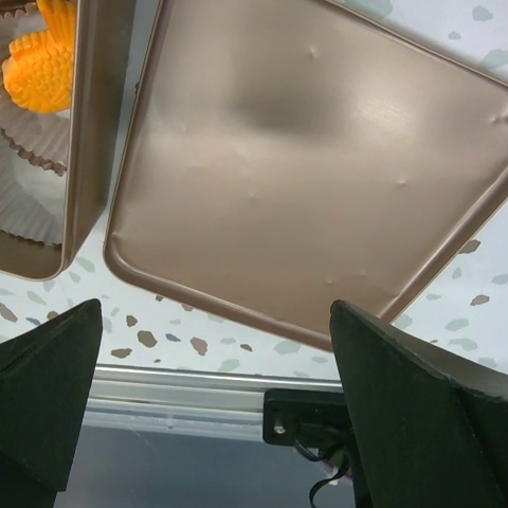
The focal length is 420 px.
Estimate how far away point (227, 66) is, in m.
0.19
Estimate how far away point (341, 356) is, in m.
0.14
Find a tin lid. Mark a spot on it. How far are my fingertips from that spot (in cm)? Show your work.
Where the fingertips would meet: pixel (215, 310), depth: about 14.9 cm
Tin lid: pixel (316, 159), depth: about 21.7 cm
Forward = object depth - fingertip depth = 21.7 - 14.9 = 6.8 cm
Right of the fingertips: about 5.2 cm
Down from the fingertips: about -7.1 cm
Total distance = sqrt(forward^2 + right^2 + down^2) = sqrt(6.8^2 + 5.2^2 + (-7.1)^2) = 11.1 cm
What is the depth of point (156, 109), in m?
0.21
